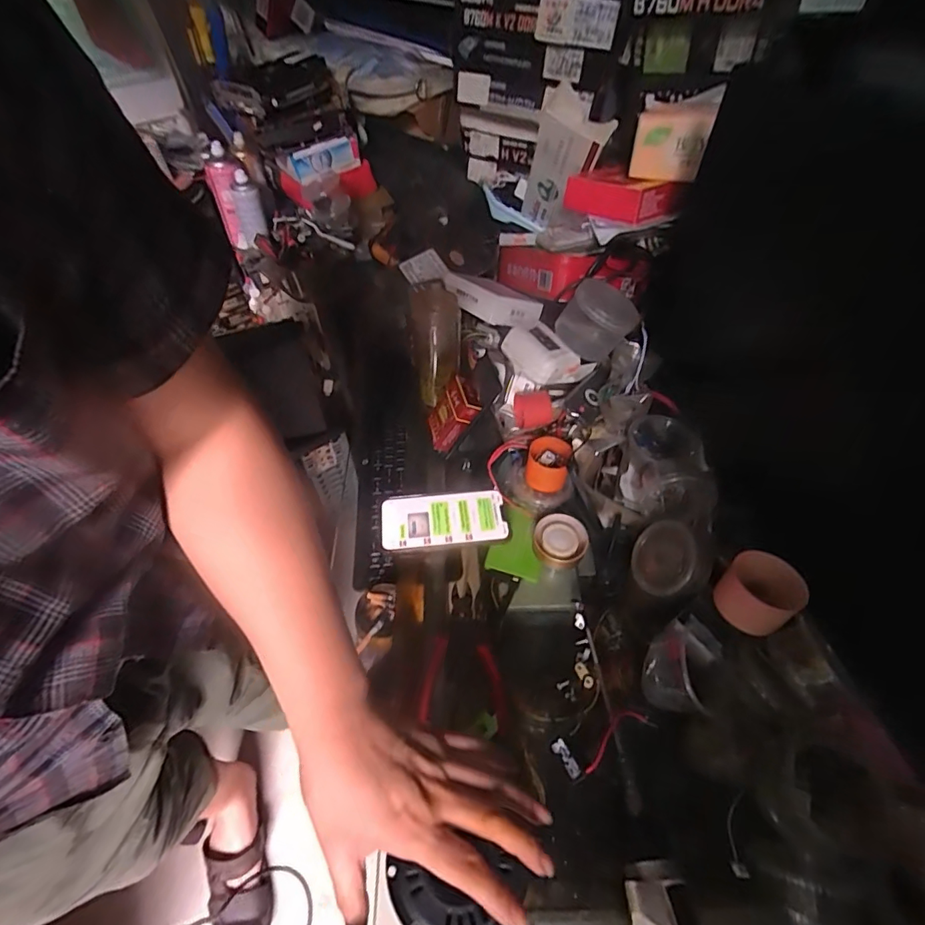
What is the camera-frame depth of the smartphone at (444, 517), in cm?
59.9
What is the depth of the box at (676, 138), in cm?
58.6
